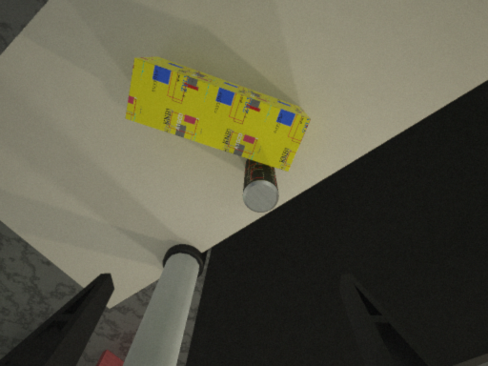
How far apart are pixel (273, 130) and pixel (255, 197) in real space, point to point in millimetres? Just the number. 100
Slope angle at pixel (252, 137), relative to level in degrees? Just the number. 0
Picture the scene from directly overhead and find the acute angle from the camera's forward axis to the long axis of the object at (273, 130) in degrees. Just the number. 76
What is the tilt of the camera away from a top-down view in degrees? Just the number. 25
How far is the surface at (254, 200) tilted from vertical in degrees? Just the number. 90
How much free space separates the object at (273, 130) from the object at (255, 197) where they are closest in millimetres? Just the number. 12
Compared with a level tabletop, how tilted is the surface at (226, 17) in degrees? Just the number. 0
